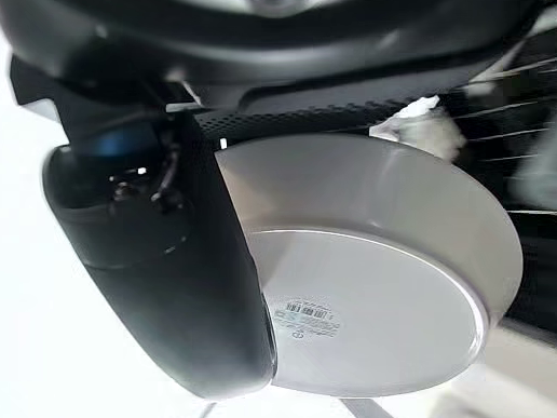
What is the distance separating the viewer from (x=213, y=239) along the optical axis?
6.2 cm

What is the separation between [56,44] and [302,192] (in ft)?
0.28

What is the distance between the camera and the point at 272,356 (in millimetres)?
99

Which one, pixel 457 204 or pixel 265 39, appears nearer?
pixel 265 39

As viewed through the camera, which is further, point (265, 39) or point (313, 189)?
point (313, 189)

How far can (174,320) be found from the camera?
2.54 inches

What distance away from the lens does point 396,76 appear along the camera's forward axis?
2.32 inches

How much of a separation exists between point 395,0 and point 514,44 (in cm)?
2.6

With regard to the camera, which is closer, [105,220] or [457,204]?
[105,220]

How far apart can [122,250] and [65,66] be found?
29 millimetres

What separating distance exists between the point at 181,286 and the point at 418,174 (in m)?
0.09

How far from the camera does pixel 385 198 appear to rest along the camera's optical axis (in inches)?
4.58

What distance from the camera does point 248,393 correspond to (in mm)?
87

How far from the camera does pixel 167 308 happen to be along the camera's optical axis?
0.06m

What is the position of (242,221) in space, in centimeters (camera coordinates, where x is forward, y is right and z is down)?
(12.0, -1.4, 0.5)

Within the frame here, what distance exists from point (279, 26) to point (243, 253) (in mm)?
44

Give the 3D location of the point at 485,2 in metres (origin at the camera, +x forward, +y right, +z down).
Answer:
(0.049, 0.028, -0.028)

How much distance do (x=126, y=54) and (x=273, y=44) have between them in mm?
21

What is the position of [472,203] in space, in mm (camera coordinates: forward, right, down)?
(123, 70, -2)

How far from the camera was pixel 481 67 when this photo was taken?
0.06 metres

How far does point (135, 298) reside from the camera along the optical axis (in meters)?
0.06
